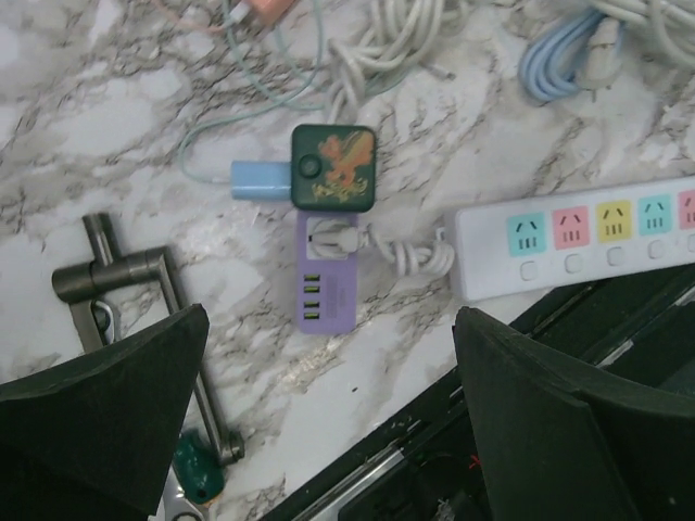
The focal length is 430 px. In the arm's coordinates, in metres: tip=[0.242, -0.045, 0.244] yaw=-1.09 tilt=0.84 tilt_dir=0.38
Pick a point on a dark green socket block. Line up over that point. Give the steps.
Dark green socket block: pixel (333, 156)
Going straight down, the gripper lands at: (316, 278)
Error right in the picture ≈ 0.010 m
Error up in the picture ≈ 0.084 m
Picture right, in the arm's axes = (cos(yaw), sin(yaw)) = (cos(-1.09), sin(-1.09)) = (0.462, -0.887)
Picture up, in the arm's axes = (-sin(yaw), cos(yaw)) = (0.887, 0.462)
Move = error right × picture right + error up × picture up = 0.010 × (0.462, -0.887) + 0.084 × (0.887, 0.462) = (0.079, 0.030) m
Target = tip + move = (0.242, -0.045) + (0.079, 0.030) = (0.321, -0.015) m
Distance to move = √(0.079² + 0.030²) = 0.085 m
Lined up before moving (within 0.02 m)? 0.085 ≥ 0.02, so no
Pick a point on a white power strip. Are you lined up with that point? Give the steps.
White power strip: pixel (563, 239)
Going straight down, the gripper lands at: (316, 278)
Error right in the picture ≈ 0.210 m
Error up in the picture ≈ 0.033 m
Picture right, in the arm's axes = (cos(yaw), sin(yaw)) = (cos(-1.09), sin(-1.09)) = (0.462, -0.887)
Picture up, in the arm's axes = (-sin(yaw), cos(yaw)) = (0.887, 0.462)
Move = error right × picture right + error up × picture up = 0.210 × (0.462, -0.887) + 0.033 × (0.887, 0.462) = (0.126, -0.171) m
Target = tip + move = (0.242, -0.045) + (0.126, -0.171) = (0.368, -0.216) m
Distance to move = √(0.126² + (-0.171)²) = 0.212 m
Lined up (within 0.02 m)? 0.212 ≥ 0.02, so no
